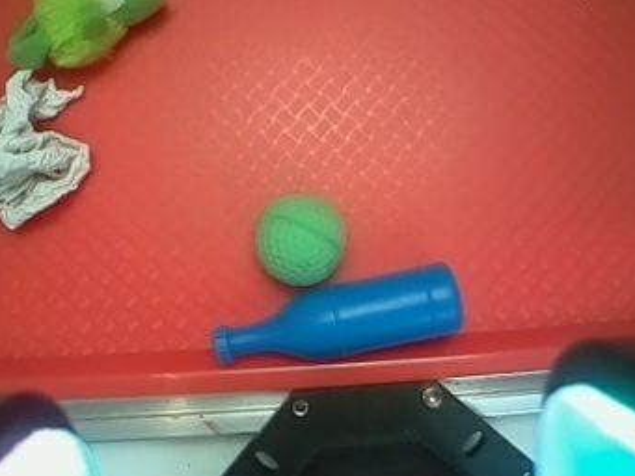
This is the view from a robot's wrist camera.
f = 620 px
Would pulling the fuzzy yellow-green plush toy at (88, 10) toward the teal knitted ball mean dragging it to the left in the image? no
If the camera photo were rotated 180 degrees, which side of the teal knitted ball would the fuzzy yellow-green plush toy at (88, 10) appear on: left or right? right
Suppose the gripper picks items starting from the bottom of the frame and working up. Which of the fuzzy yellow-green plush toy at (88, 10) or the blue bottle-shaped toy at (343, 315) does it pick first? the blue bottle-shaped toy
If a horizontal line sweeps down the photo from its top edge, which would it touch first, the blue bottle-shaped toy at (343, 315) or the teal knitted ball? the teal knitted ball
